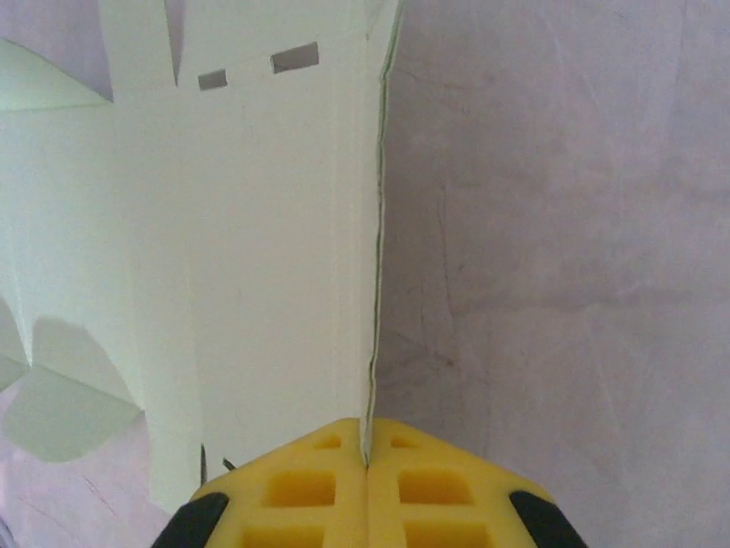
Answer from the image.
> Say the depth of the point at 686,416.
120 mm
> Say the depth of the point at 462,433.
148 mm
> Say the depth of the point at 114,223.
206 mm
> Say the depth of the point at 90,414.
221 mm
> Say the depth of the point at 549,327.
134 mm
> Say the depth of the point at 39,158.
226 mm
